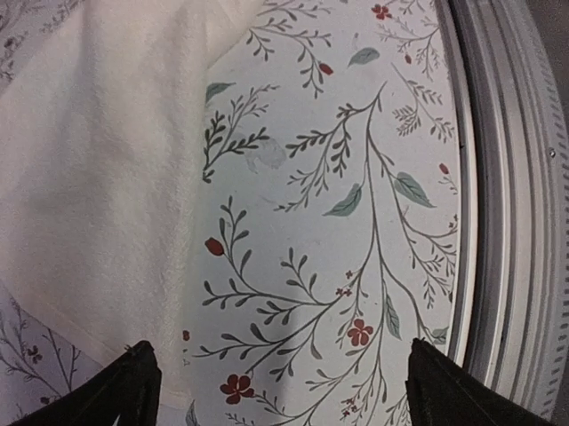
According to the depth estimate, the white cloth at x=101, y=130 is 16.0 centimetres from the camera.
